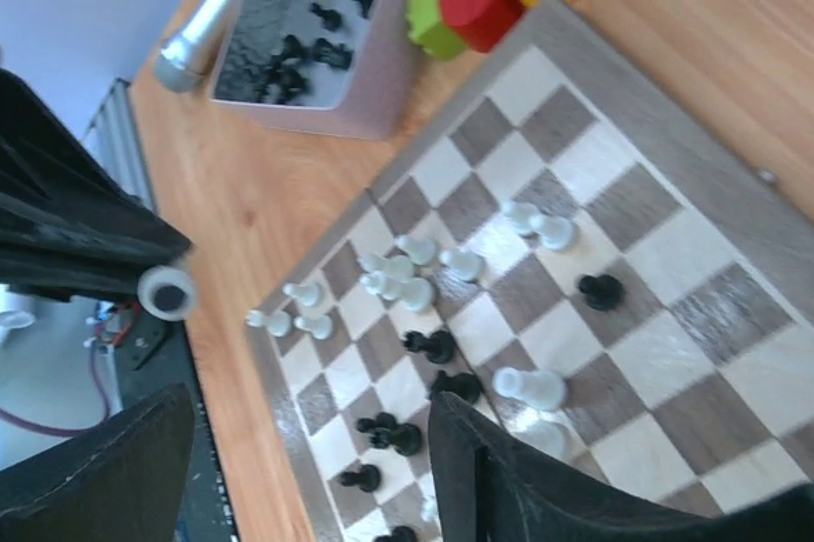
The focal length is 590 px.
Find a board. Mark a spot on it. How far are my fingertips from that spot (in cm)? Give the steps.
Where the fingertips would meet: at (308, 399), depth ≈ 14.9 cm
Board: at (745, 393), depth ≈ 21.8 cm
Ahead = object depth - fingertip depth = 21.8 - 14.9 = 6.9 cm
Right of the fingertips ≈ 15.9 cm
Down from the fingertips ≈ 0.7 cm
Straight-line distance = √(ahead² + right² + down²) = √(6.9² + 15.9² + 0.7²) = 17.3 cm
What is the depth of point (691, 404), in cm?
22.9
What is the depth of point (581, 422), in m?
0.258
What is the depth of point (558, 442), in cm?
26.1
